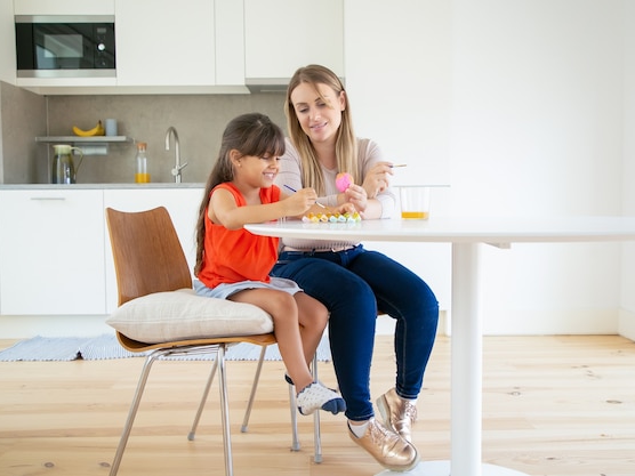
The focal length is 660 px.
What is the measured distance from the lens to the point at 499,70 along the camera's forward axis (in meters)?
3.53

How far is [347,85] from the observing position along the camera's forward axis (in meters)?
3.41

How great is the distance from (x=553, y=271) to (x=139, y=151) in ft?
8.03

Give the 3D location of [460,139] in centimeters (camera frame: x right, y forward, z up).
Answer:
(77, 355, 53)

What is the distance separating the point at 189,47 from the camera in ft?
11.9

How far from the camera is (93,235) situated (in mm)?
3454

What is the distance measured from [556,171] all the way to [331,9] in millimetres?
1505

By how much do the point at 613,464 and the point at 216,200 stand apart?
4.26 feet

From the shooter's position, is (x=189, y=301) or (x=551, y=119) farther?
(x=551, y=119)

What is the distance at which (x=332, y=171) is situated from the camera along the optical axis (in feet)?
6.67

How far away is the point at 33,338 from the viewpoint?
11.3 feet

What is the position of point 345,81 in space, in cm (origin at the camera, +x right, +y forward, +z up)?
(15, 349, 83)

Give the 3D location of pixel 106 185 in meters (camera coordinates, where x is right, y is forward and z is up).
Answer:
(-1.12, 3.46, 0.28)

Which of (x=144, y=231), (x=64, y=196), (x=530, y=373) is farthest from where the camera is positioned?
(x=64, y=196)

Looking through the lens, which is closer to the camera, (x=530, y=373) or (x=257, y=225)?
(x=257, y=225)

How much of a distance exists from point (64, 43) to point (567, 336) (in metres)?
3.17

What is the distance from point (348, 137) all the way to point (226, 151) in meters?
0.41

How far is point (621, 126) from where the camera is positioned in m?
3.51

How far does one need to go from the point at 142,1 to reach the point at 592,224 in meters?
3.02

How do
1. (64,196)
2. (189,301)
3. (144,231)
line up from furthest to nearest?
(64,196), (144,231), (189,301)

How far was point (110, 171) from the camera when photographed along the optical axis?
4039mm

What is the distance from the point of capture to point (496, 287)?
11.7 ft
